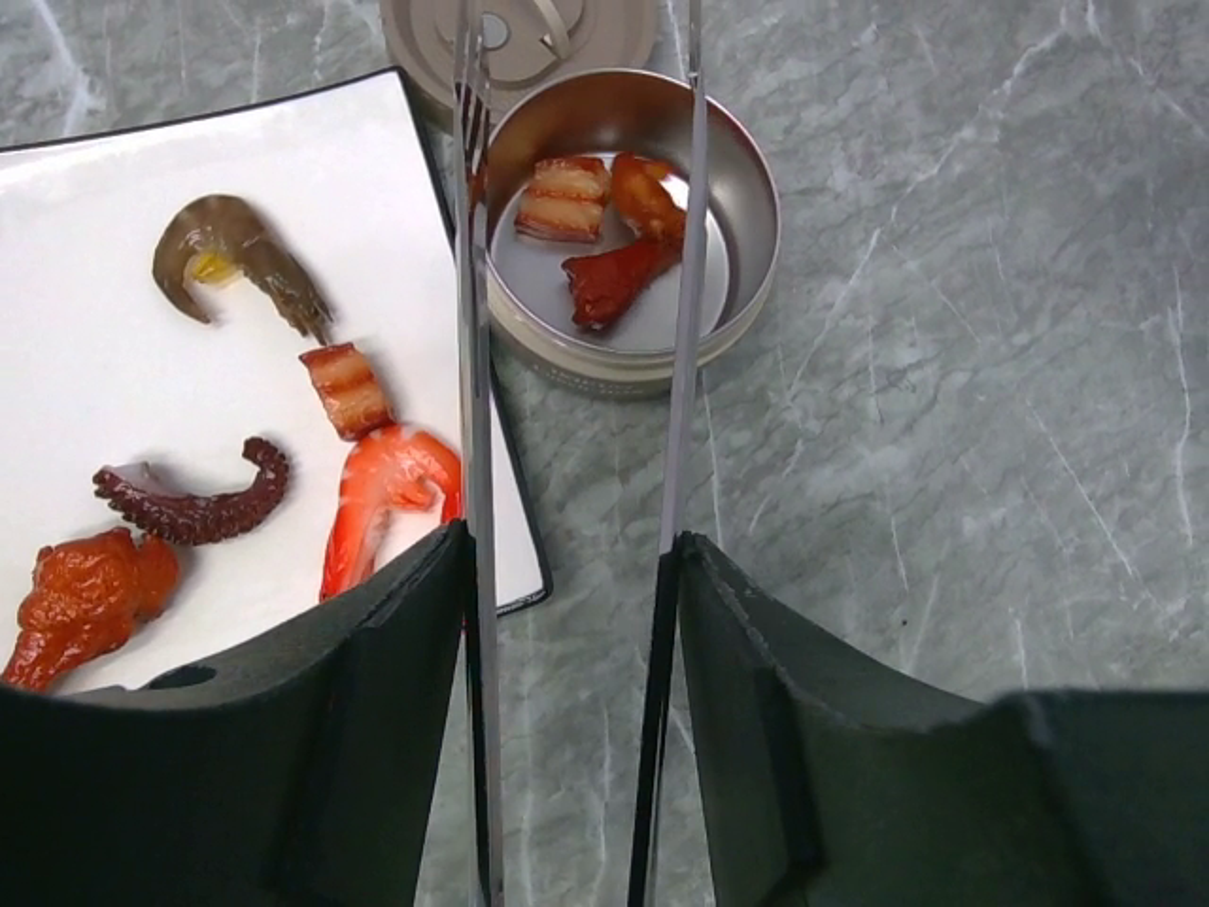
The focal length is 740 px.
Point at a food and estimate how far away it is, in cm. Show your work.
Pixel: (102, 584)
Opposite edges: (48, 547), (108, 652)
Size in pixels = sqrt((108 - 48)^2 + (652 - 547)^2) = 121 px
Physical size ≈ 3.9 cm
Depth = focal length * physical size / size in pixels = 740 * 3.9 / 121 = 23.9 cm
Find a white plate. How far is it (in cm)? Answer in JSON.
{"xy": [110, 378], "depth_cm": 26.7}
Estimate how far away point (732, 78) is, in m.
0.334
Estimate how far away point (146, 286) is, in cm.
27.4
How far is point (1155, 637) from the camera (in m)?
0.317
